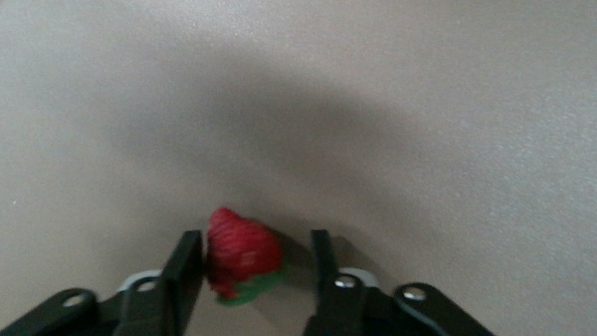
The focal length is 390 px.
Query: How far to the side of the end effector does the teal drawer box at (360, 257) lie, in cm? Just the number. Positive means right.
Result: Not in the image
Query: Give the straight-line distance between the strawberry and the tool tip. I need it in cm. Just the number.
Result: 2.4
